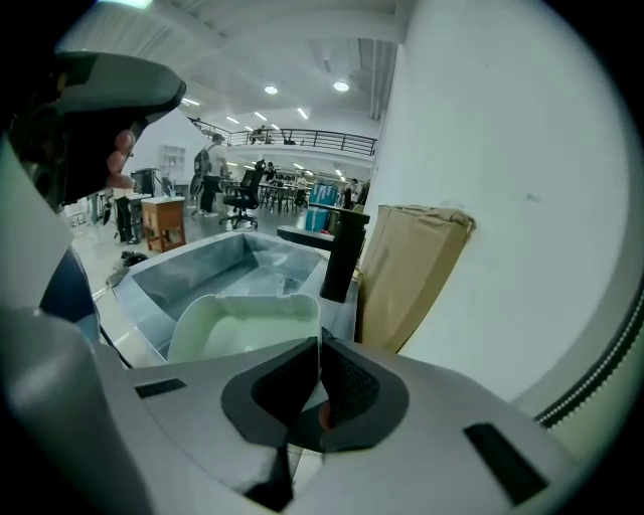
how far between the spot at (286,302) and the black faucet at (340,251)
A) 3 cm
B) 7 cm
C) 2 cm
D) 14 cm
D

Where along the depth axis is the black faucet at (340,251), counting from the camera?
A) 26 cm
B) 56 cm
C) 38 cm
A

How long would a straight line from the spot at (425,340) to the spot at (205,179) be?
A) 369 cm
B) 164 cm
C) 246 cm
A

